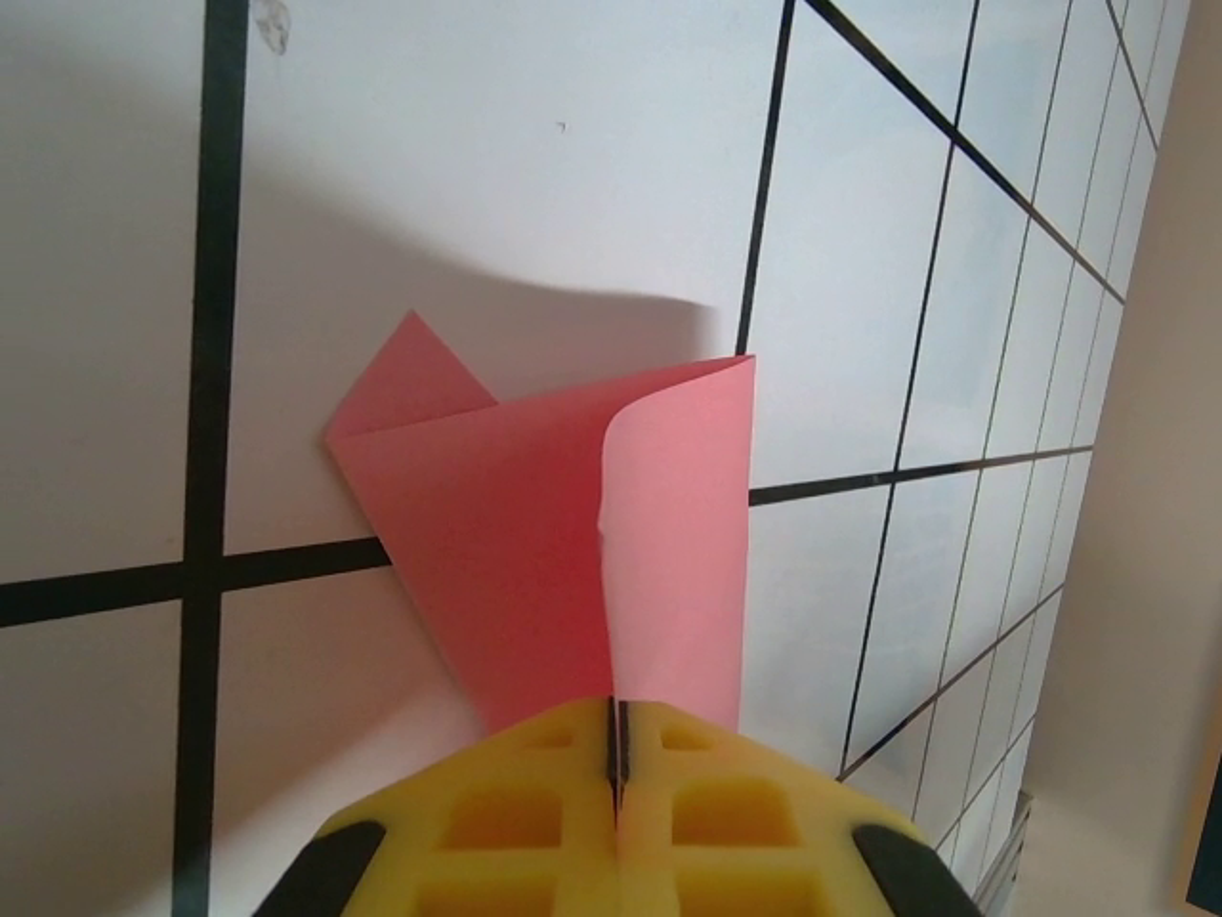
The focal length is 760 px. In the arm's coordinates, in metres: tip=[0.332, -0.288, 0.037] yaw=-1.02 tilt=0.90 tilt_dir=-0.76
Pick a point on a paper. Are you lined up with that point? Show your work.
Paper: pixel (562, 530)
Spot straight below the gripper: (485, 672)
Offset right in the picture: about 0.015 m
Offset up in the picture: about 0.018 m
Picture right, in the arm's axes = (cos(yaw), sin(yaw)) = (cos(-1.02), sin(-1.02)) = (0.523, -0.852)
Picture up, in the arm's axes = (-sin(yaw), cos(yaw)) = (0.852, 0.523)
Move = offset right * picture right + offset up * picture up = 0.015 * (0.523, -0.852) + 0.018 * (0.852, 0.523) = (0.023, -0.003) m
Target = tip + move = (0.332, -0.288) + (0.023, -0.003) = (0.355, -0.291) m
Length of the move = sqrt(0.023^2 + (-0.003)^2) = 0.023 m
Lined up (within 0.02 m)? 0.023 >= 0.02, so no
